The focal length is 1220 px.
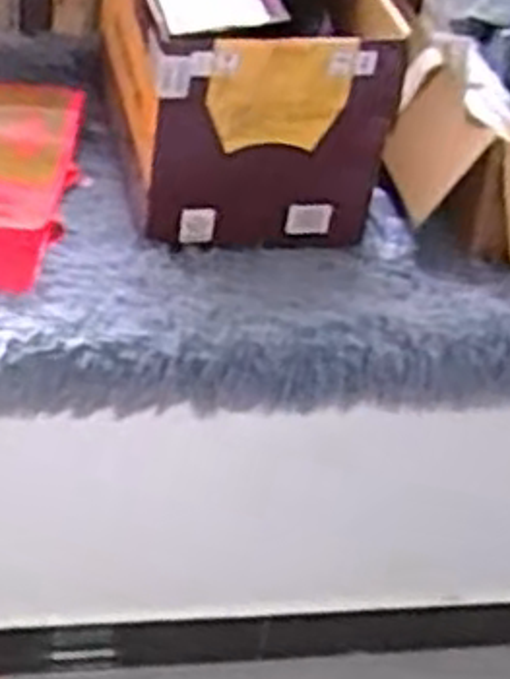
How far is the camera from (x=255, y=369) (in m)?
1.349

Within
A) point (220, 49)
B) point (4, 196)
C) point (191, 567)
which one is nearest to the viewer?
point (220, 49)

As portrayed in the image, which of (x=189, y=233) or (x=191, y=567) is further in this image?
(x=191, y=567)

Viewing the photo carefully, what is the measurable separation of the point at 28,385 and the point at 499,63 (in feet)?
2.172

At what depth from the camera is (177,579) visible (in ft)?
5.263

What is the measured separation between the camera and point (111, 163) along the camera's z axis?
1574mm

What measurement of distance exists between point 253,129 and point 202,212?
0.396 ft

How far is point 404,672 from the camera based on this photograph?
1.773 m

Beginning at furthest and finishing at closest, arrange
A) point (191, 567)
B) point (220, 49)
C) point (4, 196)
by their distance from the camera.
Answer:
point (191, 567) > point (4, 196) > point (220, 49)

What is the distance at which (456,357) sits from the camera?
55.62 inches

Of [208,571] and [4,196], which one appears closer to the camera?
[4,196]

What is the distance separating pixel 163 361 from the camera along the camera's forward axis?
131.8cm

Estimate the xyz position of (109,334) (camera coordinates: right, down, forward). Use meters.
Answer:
(-0.156, -0.006, 1.315)

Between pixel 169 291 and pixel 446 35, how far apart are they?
1.613ft

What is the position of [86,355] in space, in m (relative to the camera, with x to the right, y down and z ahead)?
(-0.180, 0.017, 1.303)

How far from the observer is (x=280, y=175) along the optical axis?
1408 millimetres

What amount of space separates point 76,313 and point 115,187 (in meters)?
0.275

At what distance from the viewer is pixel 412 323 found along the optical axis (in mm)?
1396

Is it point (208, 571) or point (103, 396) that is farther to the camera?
point (208, 571)

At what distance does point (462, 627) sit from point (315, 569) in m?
0.236

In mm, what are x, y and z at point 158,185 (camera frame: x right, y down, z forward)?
(-112, -179, 1406)

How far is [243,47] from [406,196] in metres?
0.348

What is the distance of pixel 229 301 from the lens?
1361mm
